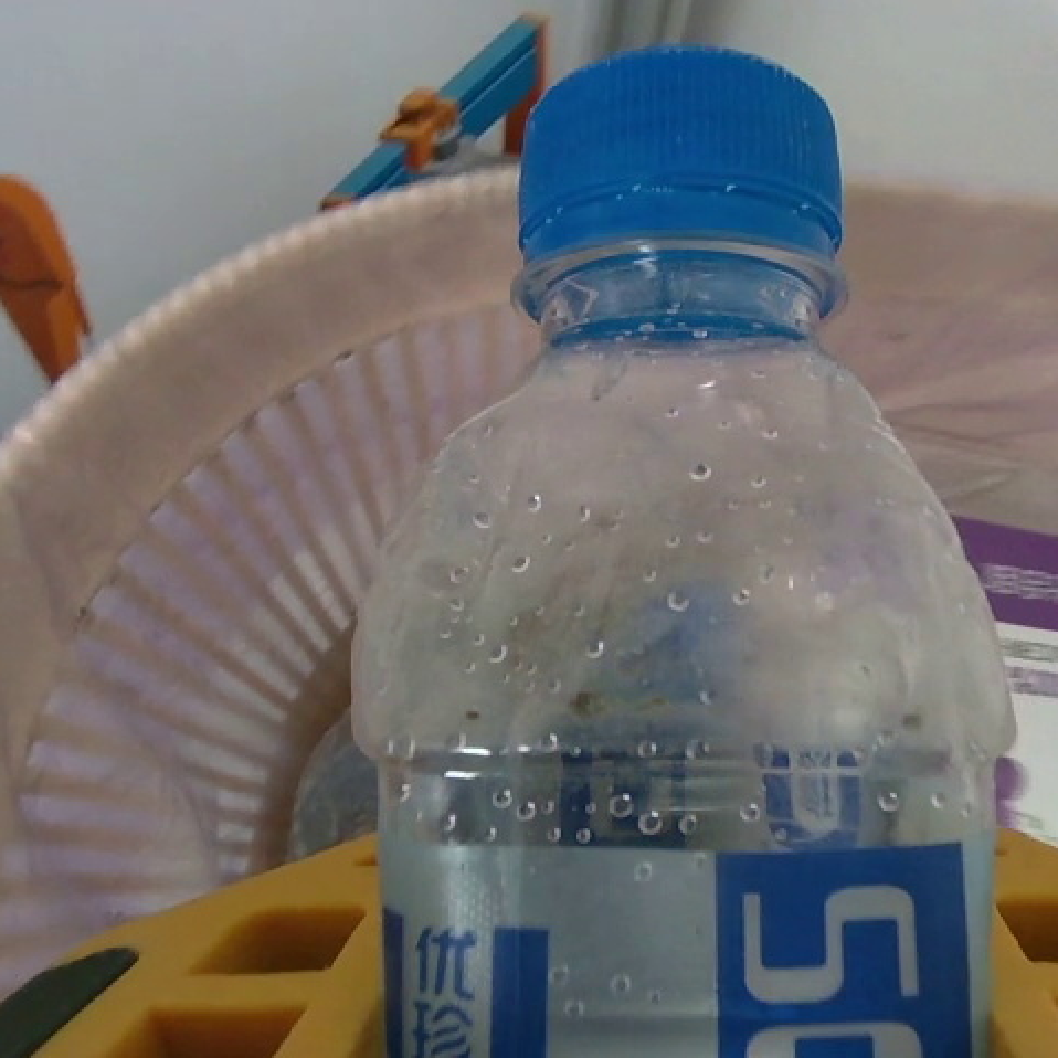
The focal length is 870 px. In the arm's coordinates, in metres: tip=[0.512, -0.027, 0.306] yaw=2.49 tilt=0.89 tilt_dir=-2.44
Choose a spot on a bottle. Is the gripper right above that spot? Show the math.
Bottle: at (681, 663)
Where the gripper would land: (677, 852)
Gap right in the picture: about -0.011 m
Gap up in the picture: about 0.008 m
Picture right, in the arm's axes = (cos(yaw), sin(yaw)) = (cos(2.49), sin(2.49)) = (-0.795, 0.606)
Picture up, in the arm's axes = (-sin(yaw), cos(yaw)) = (-0.606, -0.795)
Move = gap right * picture right + gap up * picture up = -0.011 * (-0.795, 0.606) + 0.008 * (-0.606, -0.795) = (0.004, -0.013) m
Target = tip + move = (0.512, -0.027) + (0.004, -0.013) = (0.516, -0.040) m
Length of the move = sqrt(0.004^2 + (-0.013)^2) = 0.014 m
Lined up (within 0.02 m)? 0.014 < 0.02, so yes
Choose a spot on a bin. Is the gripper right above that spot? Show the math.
Bin: at (164, 506)
Where the gripper would land: (677, 852)
Gap right in the picture: about -0.062 m
Gap up in the picture: about 0.040 m
Picture right, in the arm's axes = (cos(yaw), sin(yaw)) = (cos(2.49), sin(2.49)) = (-0.795, 0.606)
Picture up, in the arm's axes = (-sin(yaw), cos(yaw)) = (-0.606, -0.795)
Move = gap right * picture right + gap up * picture up = -0.062 * (-0.795, 0.606) + 0.040 * (-0.606, -0.795) = (0.025, -0.069) m
Target = tip + move = (0.512, -0.027) + (0.025, -0.069) = (0.537, -0.096) m
Length of the move = sqrt(0.025^2 + (-0.069)^2) = 0.073 m
Lined up (within 0.02 m)? 0.073 >= 0.02, so no
